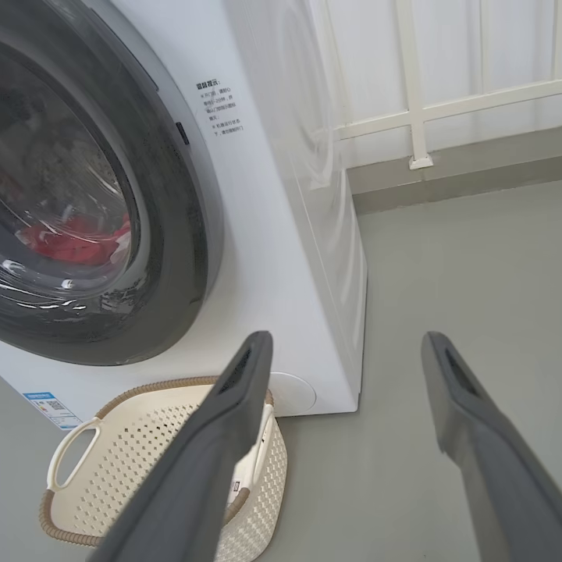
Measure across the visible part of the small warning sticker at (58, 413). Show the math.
Physical span ≈ 10.2 cm
Edges: (35, 392), (74, 427)
Apparent span = √((74 - 35)² + (427 - 392)²) = 52 px
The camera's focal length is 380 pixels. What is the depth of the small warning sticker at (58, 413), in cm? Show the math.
Depth = focal length × physical span / apparent span = 380 × 10.2 / 52 = 74.5 cm
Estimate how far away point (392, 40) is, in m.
1.102
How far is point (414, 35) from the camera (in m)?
1.065
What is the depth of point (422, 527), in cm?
49.2
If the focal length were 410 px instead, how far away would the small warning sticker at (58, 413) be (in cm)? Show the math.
Depth = focal length × physical span / apparent span = 410 × 10.2 / 52 = 80.4 cm
